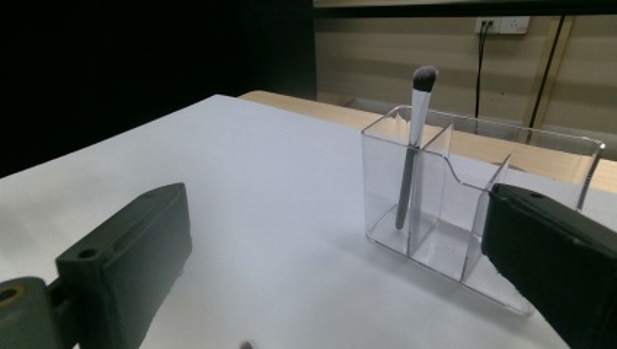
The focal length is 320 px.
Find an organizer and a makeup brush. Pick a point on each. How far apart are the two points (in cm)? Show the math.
Organizer: pixel (476, 153), depth ≈ 22.6 cm
Makeup brush: pixel (425, 74), depth ≈ 16.2 cm
Gap in the image plane ≈ 7.1 cm
Depth gap = 22.6 − 16.2 = 6.4 cm
Total distance = √(gap in the image plane² + depth gap²) = √(7.1² + 6.4²) = 9.6 cm
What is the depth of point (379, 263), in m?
0.250
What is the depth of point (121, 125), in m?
0.840
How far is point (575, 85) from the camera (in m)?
1.111
